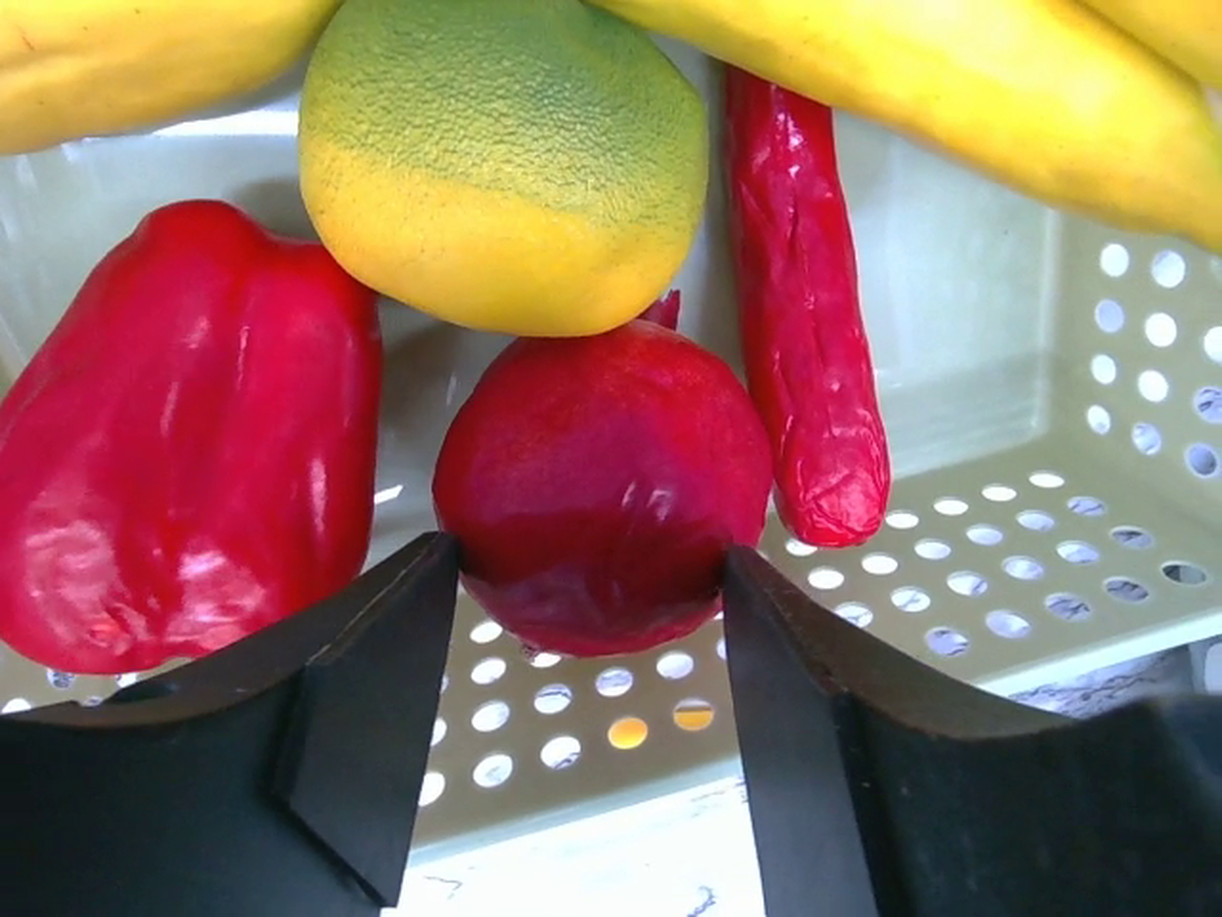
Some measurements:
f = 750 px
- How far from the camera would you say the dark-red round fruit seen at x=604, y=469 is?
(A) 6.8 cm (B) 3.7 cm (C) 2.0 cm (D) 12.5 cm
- D
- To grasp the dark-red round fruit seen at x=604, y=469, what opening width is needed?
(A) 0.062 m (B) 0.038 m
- A
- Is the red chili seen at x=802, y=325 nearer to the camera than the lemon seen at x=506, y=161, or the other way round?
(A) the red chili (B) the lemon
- B
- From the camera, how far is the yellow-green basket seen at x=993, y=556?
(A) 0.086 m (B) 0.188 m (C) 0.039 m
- B
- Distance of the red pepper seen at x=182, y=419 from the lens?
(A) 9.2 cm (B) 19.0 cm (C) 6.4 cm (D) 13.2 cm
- D
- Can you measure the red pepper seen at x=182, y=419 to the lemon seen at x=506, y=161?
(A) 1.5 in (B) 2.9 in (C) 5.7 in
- B
